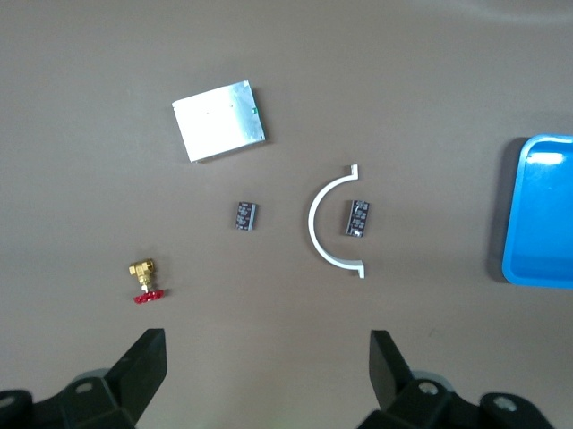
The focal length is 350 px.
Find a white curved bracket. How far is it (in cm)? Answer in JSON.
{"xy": [346, 264], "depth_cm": 61.4}
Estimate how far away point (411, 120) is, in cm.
60.2
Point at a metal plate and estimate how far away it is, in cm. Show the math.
Location: (218, 120)
Endpoints: (181, 133), (257, 109)
Apparent size = sqrt((257 - 181)**2 + (133 - 109)**2) = 80 px
True size ~ 13.1 cm
Distance = focal length * true size / apparent size = 350 * 13.1 / 80 = 57.3 cm
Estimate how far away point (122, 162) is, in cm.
61.1
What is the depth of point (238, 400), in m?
0.672
